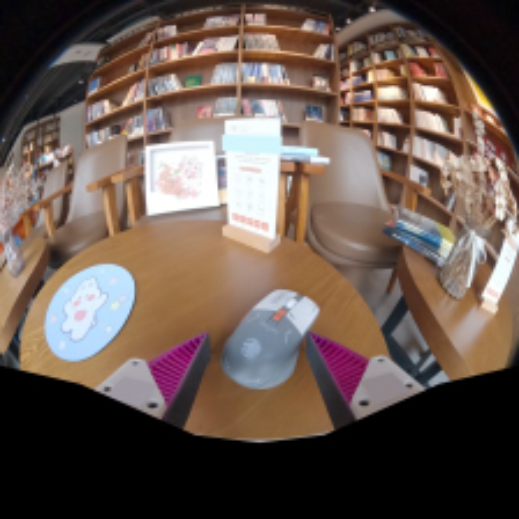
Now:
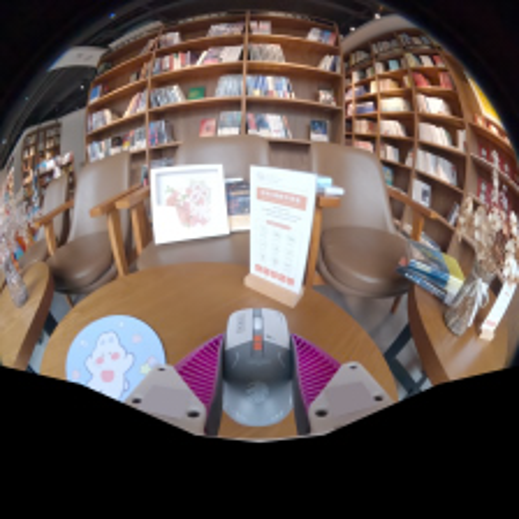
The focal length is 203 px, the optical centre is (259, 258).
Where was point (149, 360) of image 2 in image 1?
[120, 297]
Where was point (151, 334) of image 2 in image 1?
[128, 277]
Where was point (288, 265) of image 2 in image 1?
[261, 209]
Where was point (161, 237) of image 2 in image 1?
[153, 209]
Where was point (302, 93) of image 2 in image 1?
[297, 80]
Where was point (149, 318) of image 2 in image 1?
[129, 264]
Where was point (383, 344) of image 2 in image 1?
[379, 320]
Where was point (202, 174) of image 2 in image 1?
[194, 150]
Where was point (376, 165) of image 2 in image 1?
[368, 144]
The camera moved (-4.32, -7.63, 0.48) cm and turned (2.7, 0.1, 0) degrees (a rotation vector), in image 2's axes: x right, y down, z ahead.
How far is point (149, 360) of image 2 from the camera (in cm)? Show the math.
Match in image 1: (120, 297)
Lens distortion: too large to triangulate
Estimated depth: about 22.9 cm
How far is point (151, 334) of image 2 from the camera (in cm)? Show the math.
Match in image 1: (128, 277)
Lens distortion: too large to triangulate
Estimated depth: about 26.7 cm
